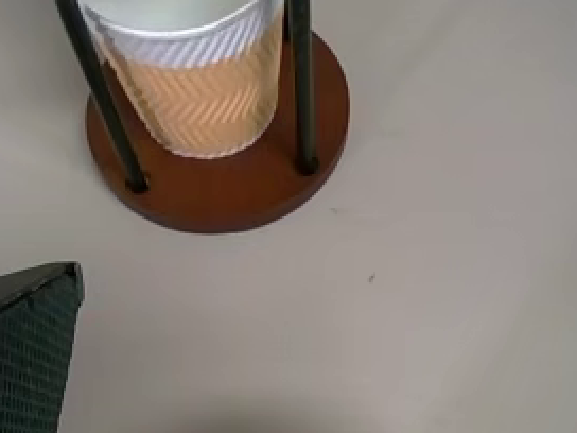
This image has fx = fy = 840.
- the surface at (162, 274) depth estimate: 32.1 cm
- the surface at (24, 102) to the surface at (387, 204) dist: 15.8 cm
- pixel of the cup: (191, 54)
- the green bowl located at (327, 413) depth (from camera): Not found
